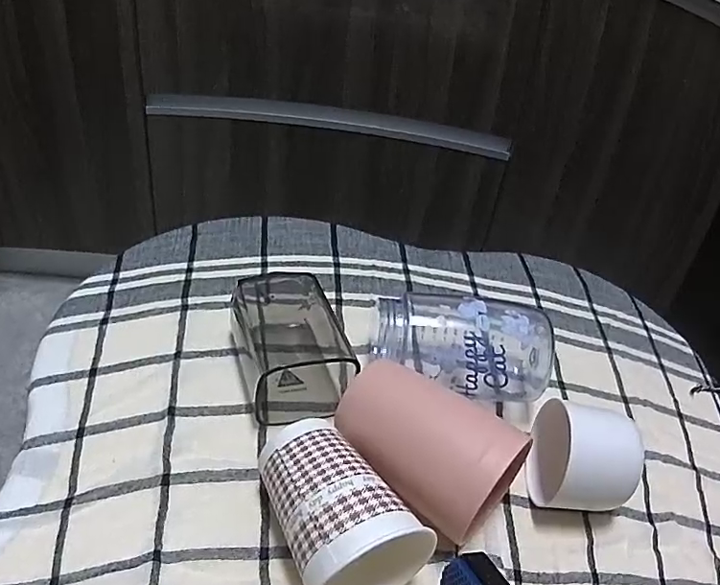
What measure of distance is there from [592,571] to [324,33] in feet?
2.52

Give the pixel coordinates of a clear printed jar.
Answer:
[471,351]

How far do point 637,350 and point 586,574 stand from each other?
24.1cm

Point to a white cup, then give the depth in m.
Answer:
(586, 456), 0.329 m

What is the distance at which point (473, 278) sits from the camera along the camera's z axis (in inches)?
21.17

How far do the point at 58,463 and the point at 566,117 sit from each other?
0.88 m

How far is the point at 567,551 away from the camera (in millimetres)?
343

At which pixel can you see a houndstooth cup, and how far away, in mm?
(336, 514), 268 mm

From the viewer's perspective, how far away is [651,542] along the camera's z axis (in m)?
0.36

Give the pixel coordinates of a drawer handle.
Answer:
(327,117)

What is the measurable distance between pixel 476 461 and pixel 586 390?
0.652ft

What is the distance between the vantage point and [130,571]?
278 mm

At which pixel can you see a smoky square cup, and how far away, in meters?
(289, 346), 0.359 meters

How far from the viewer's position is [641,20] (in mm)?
779

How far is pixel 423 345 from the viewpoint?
379 mm

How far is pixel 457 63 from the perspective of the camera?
2.806ft

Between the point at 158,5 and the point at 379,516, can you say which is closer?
the point at 379,516

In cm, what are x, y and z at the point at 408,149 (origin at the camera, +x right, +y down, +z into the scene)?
(8.7, -23.3, 94.7)

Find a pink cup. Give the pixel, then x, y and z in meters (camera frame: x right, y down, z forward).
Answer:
(428, 447), at (0.039, 0.083, 0.316)

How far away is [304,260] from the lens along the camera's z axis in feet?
1.69

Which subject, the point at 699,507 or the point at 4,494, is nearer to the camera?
the point at 4,494

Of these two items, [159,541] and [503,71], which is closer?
[159,541]

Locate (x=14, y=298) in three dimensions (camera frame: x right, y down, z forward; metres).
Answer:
(-0.712, -0.005, 1.081)
